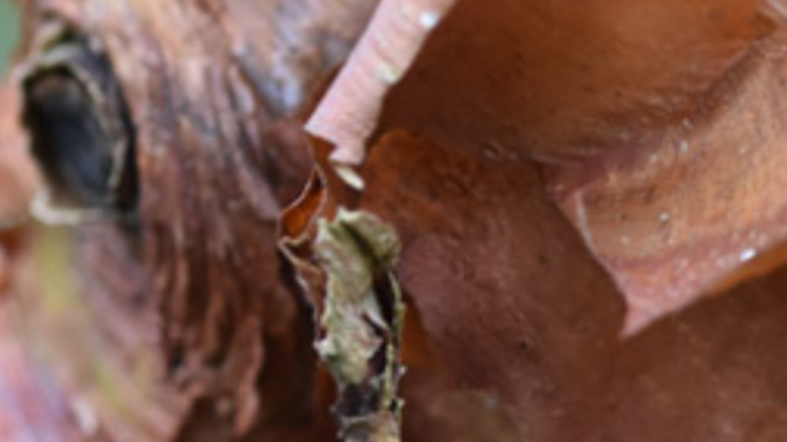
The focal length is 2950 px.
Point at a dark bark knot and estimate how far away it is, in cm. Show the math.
Location: (82, 129)
Endpoints: (54, 42), (104, 216)
Apparent span = sqrt((104 - 54)**2 + (216 - 42)**2) = 181 px
Actual span ~ 1.6 cm
Distance from the camera = focal length * actual span / apparent span = 2950 * 1.6 / 181 = 26.1 cm
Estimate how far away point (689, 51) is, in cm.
22.2
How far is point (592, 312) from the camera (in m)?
0.236
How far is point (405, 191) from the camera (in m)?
0.233
